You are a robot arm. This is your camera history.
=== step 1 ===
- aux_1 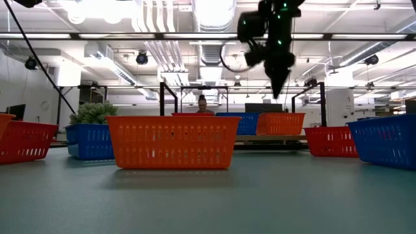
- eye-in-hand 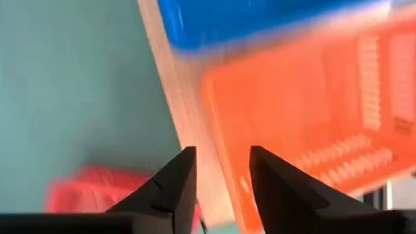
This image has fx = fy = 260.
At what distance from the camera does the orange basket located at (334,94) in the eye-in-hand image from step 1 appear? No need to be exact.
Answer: 24 centimetres.
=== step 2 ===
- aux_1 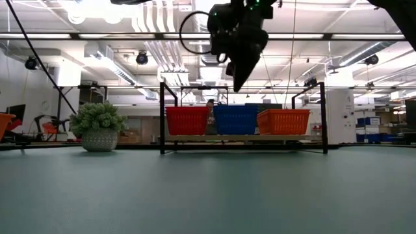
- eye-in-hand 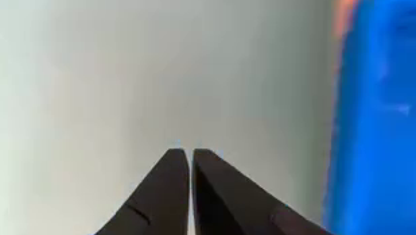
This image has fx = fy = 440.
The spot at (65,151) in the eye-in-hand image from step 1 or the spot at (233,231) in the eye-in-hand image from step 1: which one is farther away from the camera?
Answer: The spot at (233,231) in the eye-in-hand image from step 1.
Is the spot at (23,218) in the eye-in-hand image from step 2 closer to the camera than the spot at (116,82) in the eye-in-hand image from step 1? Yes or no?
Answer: No.
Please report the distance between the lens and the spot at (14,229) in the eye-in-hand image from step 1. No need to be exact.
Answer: 3 centimetres.
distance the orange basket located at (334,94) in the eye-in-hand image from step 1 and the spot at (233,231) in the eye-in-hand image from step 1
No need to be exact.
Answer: 18 centimetres.
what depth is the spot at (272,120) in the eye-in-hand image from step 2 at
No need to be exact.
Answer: 26 centimetres.
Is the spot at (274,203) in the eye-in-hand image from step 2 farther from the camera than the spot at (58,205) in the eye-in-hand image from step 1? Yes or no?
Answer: No.
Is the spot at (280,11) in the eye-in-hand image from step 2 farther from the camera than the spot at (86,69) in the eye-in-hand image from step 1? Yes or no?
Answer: Yes.
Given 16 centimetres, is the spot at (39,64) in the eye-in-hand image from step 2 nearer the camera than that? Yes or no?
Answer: No.
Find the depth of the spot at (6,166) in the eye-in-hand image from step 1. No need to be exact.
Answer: 22 centimetres.
